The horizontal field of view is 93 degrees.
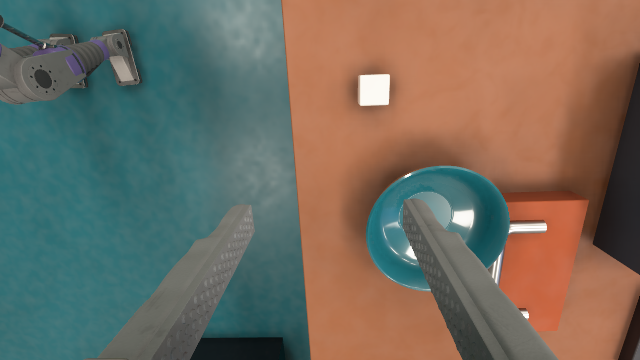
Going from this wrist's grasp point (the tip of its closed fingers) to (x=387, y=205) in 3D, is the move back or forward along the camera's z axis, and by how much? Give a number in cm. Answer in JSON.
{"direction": "forward", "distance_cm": 19.1}

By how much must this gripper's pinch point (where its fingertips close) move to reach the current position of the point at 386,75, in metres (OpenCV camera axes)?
(0.062, -0.123, 0.136)

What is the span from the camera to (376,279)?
409mm

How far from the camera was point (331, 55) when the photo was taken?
322mm

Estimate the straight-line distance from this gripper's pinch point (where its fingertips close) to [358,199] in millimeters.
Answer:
210

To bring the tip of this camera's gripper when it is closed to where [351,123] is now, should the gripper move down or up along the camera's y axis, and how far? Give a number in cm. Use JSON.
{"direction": "up", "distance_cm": 8.3}

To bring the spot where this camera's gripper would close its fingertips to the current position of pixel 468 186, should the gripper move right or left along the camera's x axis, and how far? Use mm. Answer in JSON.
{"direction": "right", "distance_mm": 161}

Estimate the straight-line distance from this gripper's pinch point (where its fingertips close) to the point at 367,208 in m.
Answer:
0.217

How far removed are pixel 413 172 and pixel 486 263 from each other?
0.455 ft

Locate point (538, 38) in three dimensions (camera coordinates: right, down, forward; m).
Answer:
(0.220, -0.142, 0.309)

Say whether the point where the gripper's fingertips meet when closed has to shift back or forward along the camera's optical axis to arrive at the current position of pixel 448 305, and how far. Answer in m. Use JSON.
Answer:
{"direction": "back", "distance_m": 0.068}

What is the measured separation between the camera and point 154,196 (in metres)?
1.245

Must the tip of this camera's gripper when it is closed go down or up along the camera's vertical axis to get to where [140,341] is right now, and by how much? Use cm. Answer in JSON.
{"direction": "down", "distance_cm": 2.2}

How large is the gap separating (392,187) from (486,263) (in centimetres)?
14.2

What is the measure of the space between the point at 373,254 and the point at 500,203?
5.56 inches

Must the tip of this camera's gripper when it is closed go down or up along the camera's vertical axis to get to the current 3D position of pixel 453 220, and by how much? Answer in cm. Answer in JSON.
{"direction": "down", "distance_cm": 2.9}

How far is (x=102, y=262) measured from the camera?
135.9 centimetres

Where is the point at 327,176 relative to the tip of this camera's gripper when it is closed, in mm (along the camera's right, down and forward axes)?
(5, -24, 198)

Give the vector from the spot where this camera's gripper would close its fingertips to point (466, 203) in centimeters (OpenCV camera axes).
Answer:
(16.5, 0.8, 18.7)

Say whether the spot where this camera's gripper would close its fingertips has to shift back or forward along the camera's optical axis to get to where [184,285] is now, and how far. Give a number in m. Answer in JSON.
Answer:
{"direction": "back", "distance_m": 0.066}
